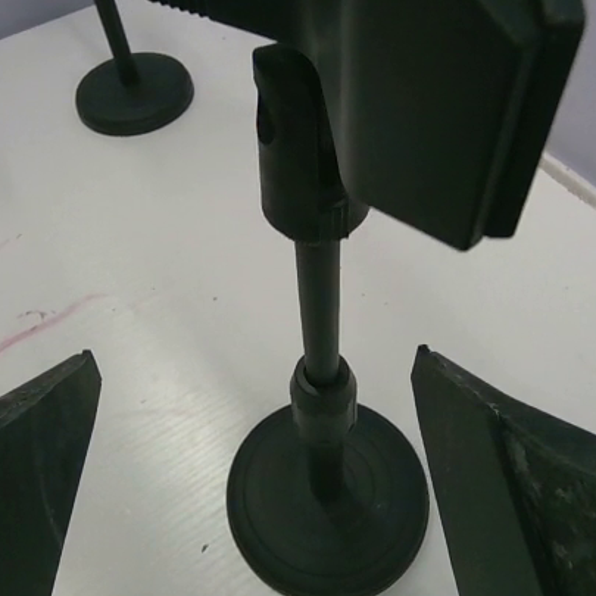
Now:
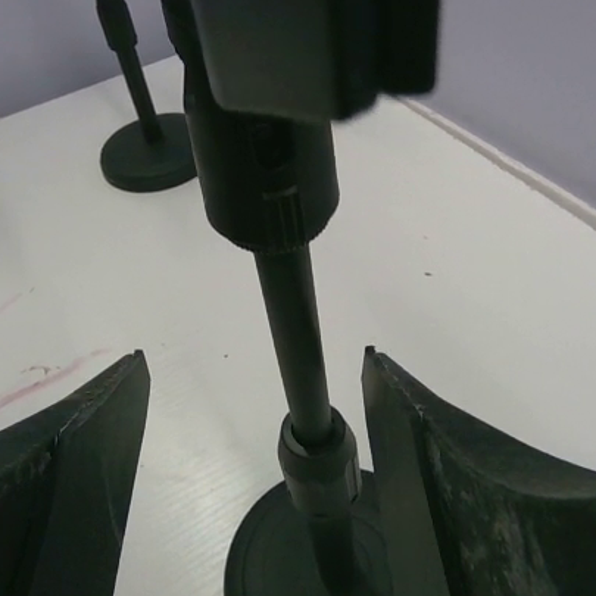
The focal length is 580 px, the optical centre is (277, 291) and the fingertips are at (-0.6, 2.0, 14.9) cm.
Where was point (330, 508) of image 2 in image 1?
[332, 436]
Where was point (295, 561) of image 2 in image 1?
[289, 479]
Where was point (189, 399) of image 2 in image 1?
[183, 339]
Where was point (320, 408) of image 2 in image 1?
[331, 357]
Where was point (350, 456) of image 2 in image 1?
[352, 396]
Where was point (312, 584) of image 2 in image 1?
[305, 498]
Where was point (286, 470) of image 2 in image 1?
[297, 405]
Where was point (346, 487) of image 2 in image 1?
[347, 420]
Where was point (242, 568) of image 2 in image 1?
[242, 486]
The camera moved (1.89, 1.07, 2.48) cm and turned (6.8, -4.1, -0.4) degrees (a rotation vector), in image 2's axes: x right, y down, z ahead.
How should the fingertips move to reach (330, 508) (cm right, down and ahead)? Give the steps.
In image 1: (332, 436)
Lens distortion: small
Without the rotation = (332, 436) rotated by (-6.8, 4.1, 0.4) degrees = (376, 514)
Parallax in x = 376 - 330 = 46 px
Pixels from centre = 376 - 277 = 99 px
Depth = (focal length * move right - pixels from centre * move ahead) / parallax = (580 * 1.89 - 99 * 2.48) / 46 = (1096.2 - 245.52) / 46 = 850.68 / 46 = 18.5 cm
Right of the camera = (x - centre x) * depth / focal length = (330 - 277) * 18.5 / 580 = 1.7 cm
Down from the camera = (y - centre y) * depth / focal length = (508 - 291) * 18.5 / 580 = 6.9 cm
From the fingertips = (right, down, depth) - fingertips = (1.7, 6.9, 18.5) - (-0.6, 2.0, 14.9) = (2.3, 4.9, 3.6) cm
Between the fingers? no
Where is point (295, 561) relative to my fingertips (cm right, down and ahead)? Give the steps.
In image 1: (289, 479)
Lens distortion: small
Without the rotation = (289, 479) rotated by (-6.8, 4.1, 0.4) degrees = (331, 560)
Parallax in x = 331 - 295 = 36 px
Pixels from centre = 331 - 277 = 54 px
Depth = (focal length * move right - pixels from centre * move ahead) / parallax = (580 * 1.89 - 54 * 2.48) / 36 = (1096.2 - 133.92) / 36 = 962.28 / 36 = 26.7 cm
Right of the camera = (x - centre x) * depth / focal length = (295 - 277) * 26.7 / 580 = 0.8 cm
Down from the camera = (y - centre y) * depth / focal length = (561 - 291) * 26.7 / 580 = 12.4 cm
From the fingertips = (right, down, depth) - fingertips = (0.8, 12.4, 26.7) - (-0.6, 2.0, 14.9) = (1.4, 10.4, 11.8) cm
Between the fingers? no
